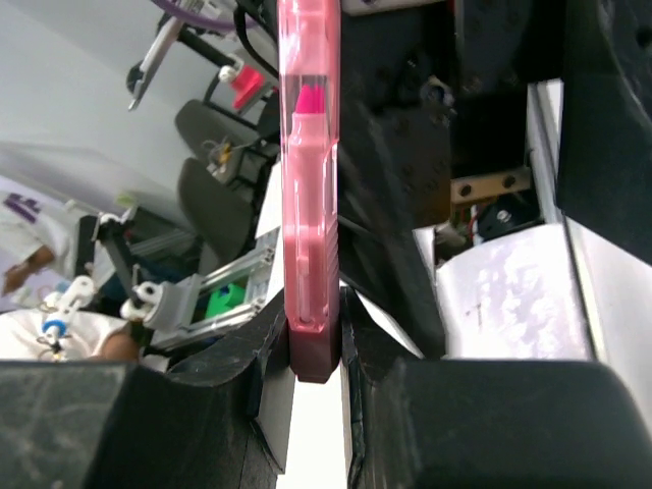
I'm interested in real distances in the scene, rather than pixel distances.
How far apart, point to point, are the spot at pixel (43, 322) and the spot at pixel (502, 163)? 1.236 m
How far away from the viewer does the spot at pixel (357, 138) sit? 0.116 m
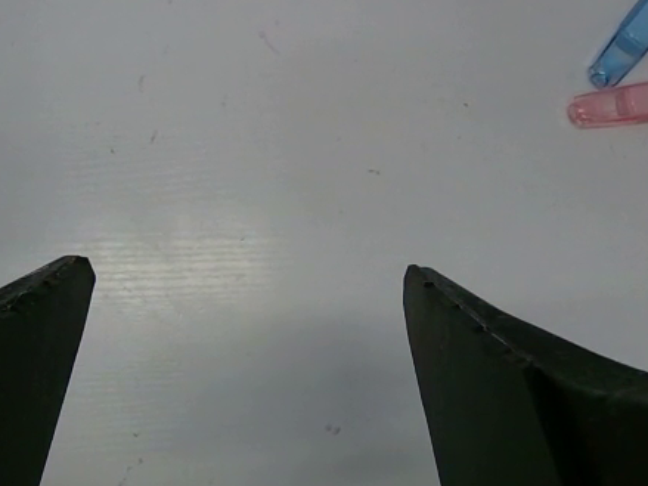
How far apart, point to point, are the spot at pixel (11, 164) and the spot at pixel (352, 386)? 0.255 m
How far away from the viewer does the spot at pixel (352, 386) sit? 0.361 m
